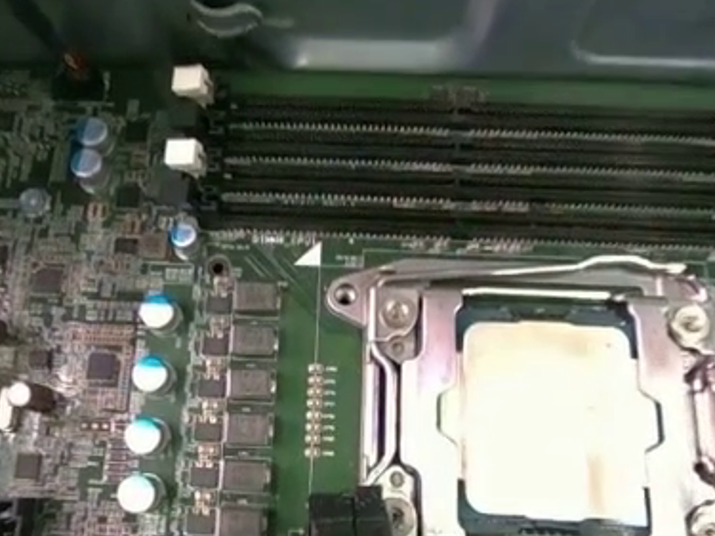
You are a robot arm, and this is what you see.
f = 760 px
- how far apart the spot at x=264, y=12 and the spot at x=271, y=372
[1] 8.9 cm
[2] 31.9 cm
[3] 4.7 cm
[4] 16.9 cm
- 1
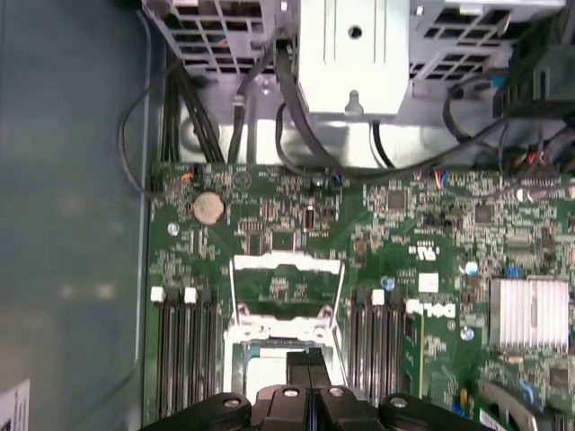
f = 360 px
- how far apart the spot at x=284, y=45 and the spot at x=240, y=158
[1] 9.0 cm
[2] 2.3 cm
[3] 4.5 cm
- 1
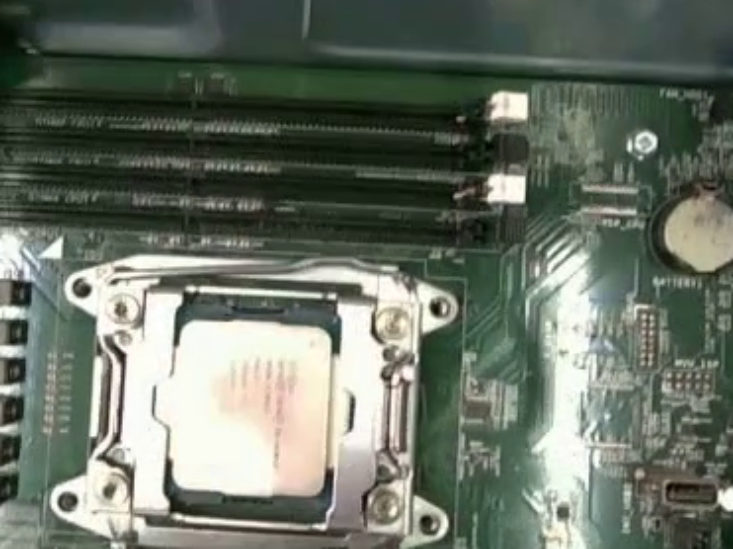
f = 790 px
- how far apart the spot at x=641, y=18 and the spot at x=516, y=141
[1] 3.8 cm
[2] 2.3 cm
- 1
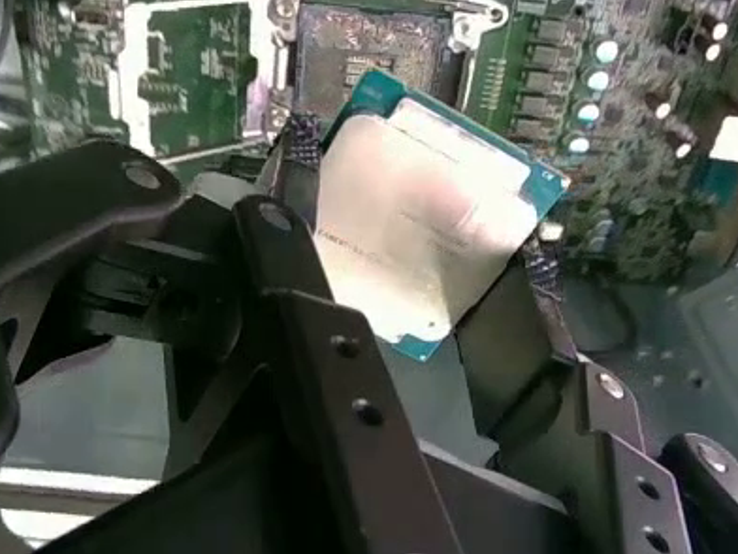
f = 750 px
- how far apart the spot at x=505, y=283 and the spot at x=149, y=270
[1] 19.3 cm
[2] 7.6 cm
[3] 12.1 cm
- 2
